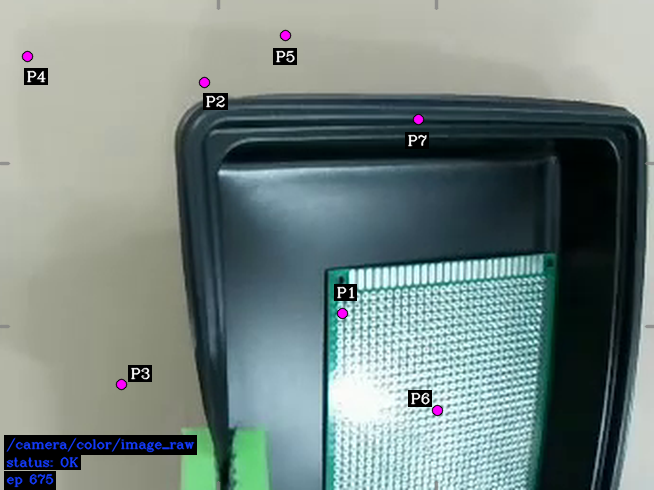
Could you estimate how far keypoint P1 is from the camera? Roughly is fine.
It's about 169 mm away.

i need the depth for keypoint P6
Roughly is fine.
It's 182 mm away.

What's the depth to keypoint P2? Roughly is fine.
192 mm or so.

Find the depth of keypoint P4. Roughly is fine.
Depth: 182 mm.

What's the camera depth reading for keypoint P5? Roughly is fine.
Roughly 194 mm from the viewpoint.

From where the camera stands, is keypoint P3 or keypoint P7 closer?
Keypoint P7 is nearer.

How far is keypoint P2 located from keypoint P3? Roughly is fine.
approx 93 mm

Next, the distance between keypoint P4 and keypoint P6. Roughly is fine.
Roughly 154 mm in a straight line.

